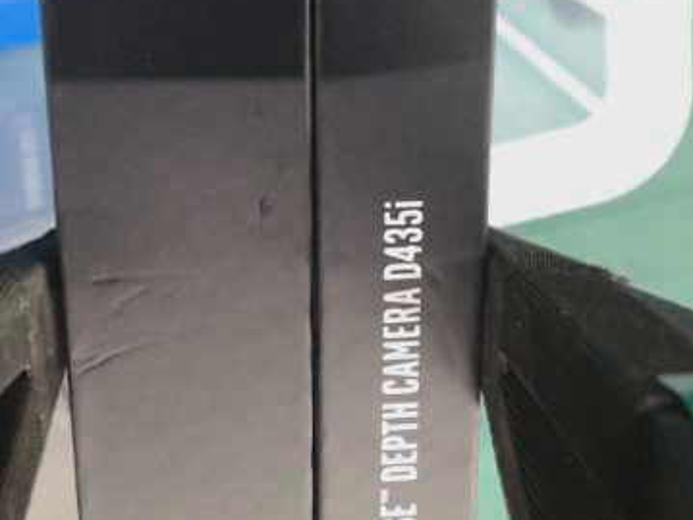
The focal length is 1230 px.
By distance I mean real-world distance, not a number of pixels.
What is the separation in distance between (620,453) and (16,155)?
298 millimetres

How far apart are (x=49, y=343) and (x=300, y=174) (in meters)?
0.040

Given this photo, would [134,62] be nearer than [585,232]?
Yes

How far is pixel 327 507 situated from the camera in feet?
0.563

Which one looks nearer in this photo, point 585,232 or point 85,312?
point 85,312

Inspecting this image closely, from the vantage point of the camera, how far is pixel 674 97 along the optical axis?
0.290 meters

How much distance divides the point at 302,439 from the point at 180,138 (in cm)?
4.5

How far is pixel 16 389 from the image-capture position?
151mm

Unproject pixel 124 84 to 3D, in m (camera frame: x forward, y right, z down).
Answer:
(0.148, -0.027, -0.021)

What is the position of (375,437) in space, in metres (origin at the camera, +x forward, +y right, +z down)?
(0.169, 0.004, 0.024)

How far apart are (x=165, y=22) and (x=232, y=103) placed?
1.3 cm

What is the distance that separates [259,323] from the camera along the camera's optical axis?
0.161 m

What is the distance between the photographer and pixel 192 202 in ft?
0.507

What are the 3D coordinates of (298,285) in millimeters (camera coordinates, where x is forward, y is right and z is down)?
(160, -6, 3)

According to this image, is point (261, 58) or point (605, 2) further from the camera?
point (605, 2)

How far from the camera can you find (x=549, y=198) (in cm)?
29.6

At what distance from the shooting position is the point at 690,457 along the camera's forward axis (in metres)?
0.098

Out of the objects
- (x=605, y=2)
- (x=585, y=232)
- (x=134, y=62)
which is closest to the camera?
(x=134, y=62)

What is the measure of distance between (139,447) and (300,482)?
22 mm

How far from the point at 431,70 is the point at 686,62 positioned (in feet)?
0.505

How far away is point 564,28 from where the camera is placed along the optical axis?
0.317 metres

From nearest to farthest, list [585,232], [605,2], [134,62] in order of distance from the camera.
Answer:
[134,62]
[605,2]
[585,232]

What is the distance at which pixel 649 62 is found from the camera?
11.40 inches
